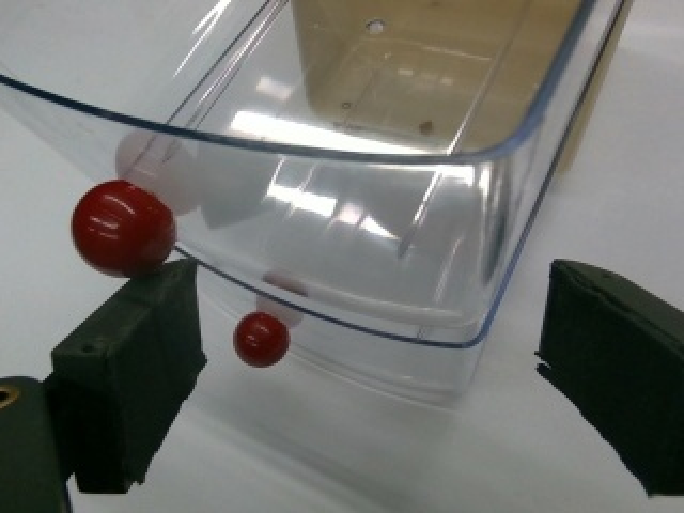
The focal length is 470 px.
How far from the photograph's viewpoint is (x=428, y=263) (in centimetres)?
19.4

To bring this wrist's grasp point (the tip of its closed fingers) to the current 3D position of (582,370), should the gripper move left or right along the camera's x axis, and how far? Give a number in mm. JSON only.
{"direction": "right", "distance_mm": 36}

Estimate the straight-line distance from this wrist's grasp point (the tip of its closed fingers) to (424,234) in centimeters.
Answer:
9.7

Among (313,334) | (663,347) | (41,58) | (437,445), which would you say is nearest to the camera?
(663,347)

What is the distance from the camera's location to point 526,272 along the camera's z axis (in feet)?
0.611

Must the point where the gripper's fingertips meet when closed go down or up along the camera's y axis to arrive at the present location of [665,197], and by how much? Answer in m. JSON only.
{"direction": "up", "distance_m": 0.032}

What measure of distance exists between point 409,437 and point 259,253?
0.101 meters

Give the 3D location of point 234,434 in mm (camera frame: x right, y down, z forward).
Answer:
(-37, 61, 159)

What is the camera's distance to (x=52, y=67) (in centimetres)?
34.0

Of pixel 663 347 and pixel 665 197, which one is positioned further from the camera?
pixel 665 197

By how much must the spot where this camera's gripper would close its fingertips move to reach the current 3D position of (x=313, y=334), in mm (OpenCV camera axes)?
(-18, 24, 66)

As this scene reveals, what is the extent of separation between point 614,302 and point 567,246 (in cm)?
12.5

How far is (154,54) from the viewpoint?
0.333 metres

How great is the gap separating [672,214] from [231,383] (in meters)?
0.192

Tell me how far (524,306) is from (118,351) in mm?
151

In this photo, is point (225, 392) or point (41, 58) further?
point (41, 58)

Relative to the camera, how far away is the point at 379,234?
8.10 inches

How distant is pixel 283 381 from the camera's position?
169 mm

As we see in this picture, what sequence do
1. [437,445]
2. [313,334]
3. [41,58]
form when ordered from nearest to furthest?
[437,445] < [313,334] < [41,58]

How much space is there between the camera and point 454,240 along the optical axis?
19.9 cm

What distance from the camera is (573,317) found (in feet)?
0.279

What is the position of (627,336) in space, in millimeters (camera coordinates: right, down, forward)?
(44, 13, 73)

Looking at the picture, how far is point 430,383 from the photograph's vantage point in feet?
0.534

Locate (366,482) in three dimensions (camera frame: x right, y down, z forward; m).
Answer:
(0.008, 0.071, 0.145)

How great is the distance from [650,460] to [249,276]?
0.159m

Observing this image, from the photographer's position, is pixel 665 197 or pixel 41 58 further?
pixel 41 58

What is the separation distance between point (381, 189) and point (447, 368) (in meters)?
0.093
